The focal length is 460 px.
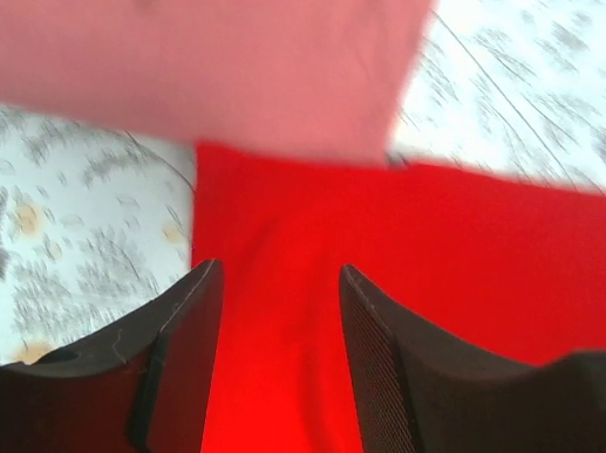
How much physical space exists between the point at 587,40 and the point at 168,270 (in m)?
0.281

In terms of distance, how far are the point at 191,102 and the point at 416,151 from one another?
0.132m

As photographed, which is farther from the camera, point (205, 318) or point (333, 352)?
point (333, 352)

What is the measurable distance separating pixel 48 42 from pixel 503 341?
1.017 ft

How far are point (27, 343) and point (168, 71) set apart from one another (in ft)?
0.565

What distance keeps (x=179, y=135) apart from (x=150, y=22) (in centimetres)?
5.4

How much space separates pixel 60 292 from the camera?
0.251m

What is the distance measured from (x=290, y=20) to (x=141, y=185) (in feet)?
0.382

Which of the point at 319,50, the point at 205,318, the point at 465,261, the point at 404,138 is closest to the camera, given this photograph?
the point at 205,318

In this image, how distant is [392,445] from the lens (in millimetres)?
82

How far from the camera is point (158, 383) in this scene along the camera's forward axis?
8.0 centimetres

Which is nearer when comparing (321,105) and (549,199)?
(321,105)

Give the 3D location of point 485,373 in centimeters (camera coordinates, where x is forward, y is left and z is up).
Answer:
(6.6, -2.6, -2.1)

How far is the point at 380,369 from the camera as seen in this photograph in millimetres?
91

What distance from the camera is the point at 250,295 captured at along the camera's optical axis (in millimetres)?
269

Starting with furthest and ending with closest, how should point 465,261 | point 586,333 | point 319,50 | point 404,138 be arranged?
point 586,333
point 465,261
point 404,138
point 319,50

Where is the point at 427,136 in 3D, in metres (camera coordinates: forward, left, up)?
(0.270, -0.072, 0.053)

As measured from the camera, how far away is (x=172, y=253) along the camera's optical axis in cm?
25.7

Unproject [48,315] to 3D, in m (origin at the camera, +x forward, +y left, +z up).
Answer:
(0.252, 0.143, -0.050)

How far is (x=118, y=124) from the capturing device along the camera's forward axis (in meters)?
0.220

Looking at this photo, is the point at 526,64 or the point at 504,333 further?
the point at 504,333

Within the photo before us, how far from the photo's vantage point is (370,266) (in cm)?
27.9

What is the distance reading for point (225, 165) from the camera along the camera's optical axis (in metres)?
0.253
